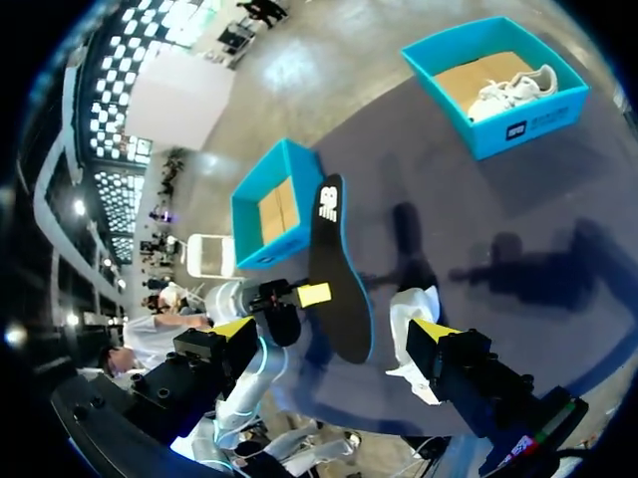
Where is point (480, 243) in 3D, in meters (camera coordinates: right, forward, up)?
(0.302, 0.353, 0.003)

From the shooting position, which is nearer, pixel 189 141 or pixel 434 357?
pixel 434 357

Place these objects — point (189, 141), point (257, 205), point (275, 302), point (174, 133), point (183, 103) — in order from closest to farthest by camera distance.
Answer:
point (275, 302) → point (257, 205) → point (183, 103) → point (174, 133) → point (189, 141)

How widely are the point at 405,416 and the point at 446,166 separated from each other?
2.127 feet

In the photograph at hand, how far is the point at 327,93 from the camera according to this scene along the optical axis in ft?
5.830

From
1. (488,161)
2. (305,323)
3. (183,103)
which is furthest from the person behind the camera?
(183,103)

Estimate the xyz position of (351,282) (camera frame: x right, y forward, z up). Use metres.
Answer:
(0.021, 0.240, -0.043)

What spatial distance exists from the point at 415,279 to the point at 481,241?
0.567ft

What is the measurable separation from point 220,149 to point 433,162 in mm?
4462

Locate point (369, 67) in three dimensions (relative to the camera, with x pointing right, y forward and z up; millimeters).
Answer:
(350, 1473, 1727)

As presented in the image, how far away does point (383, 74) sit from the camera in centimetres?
137.8

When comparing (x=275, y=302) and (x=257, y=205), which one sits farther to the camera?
(x=257, y=205)

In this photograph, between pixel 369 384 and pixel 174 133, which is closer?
pixel 369 384

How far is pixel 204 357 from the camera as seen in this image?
0.063 meters

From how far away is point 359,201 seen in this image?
1.803ft

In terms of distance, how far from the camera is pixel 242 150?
2853 millimetres

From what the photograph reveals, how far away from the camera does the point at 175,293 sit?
10.514ft

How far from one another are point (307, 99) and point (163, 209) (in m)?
6.396

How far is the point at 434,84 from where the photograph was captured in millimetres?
285

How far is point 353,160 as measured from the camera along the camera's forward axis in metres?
0.568

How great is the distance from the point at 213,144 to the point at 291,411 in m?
5.292

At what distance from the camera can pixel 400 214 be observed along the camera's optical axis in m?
0.474

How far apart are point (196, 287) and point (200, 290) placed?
0.742 feet
